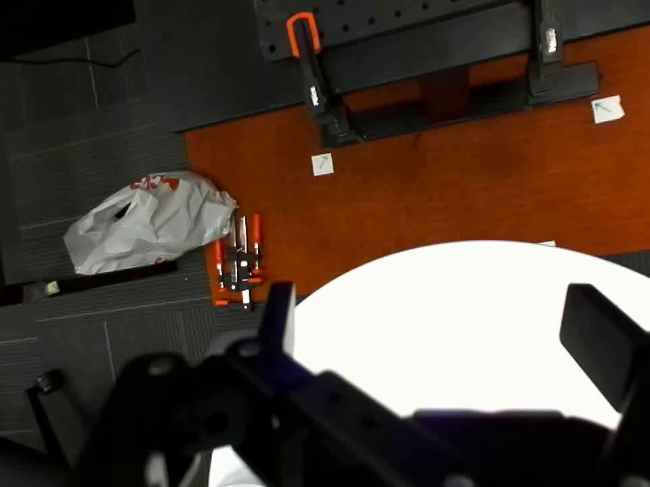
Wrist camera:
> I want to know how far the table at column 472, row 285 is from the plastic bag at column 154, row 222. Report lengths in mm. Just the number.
877
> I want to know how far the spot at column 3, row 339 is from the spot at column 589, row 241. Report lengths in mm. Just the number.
1725
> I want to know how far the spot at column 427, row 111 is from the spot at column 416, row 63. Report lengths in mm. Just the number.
466
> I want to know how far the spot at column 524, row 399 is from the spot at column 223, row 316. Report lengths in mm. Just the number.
1025
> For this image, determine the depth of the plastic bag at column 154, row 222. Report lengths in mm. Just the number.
1166
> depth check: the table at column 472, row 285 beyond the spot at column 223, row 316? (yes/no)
no
